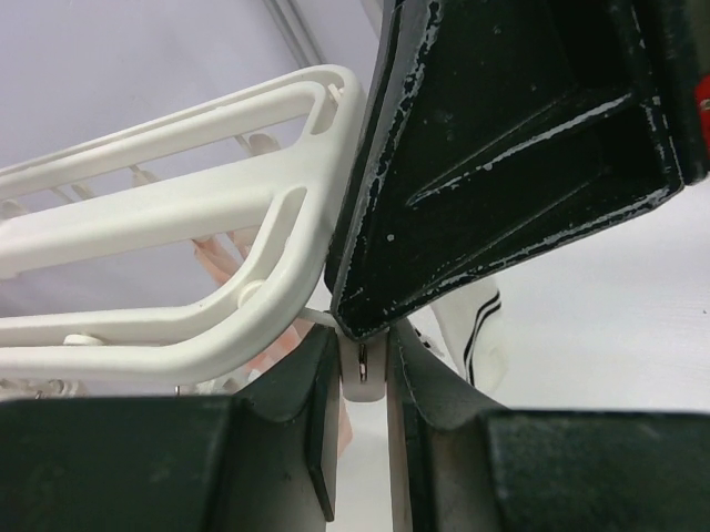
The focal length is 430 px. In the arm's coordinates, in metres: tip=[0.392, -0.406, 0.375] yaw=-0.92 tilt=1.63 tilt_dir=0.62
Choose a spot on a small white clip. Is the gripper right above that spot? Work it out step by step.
Small white clip: pixel (364, 377)
Going straight down, the gripper lands at: (363, 322)
Error right in the picture ≈ 0.003 m
Error up in the picture ≈ -0.025 m
Picture right, in the arm's axes = (cos(yaw), sin(yaw)) = (cos(-0.92), sin(-0.92)) = (0.606, -0.796)
Picture up, in the arm's axes = (-sin(yaw), cos(yaw)) = (0.796, 0.606)
Move = error right × picture right + error up × picture up = 0.003 × (0.606, -0.796) + (-0.025) × (0.796, 0.606) = (-0.018, -0.018) m
Target = tip + move = (0.392, -0.406) + (-0.018, -0.018) = (0.374, -0.424) m
Distance to move = √((-0.018)² + (-0.018)²) = 0.025 m
Lined up (within 0.02 m)? 0.025 ≥ 0.02, so no
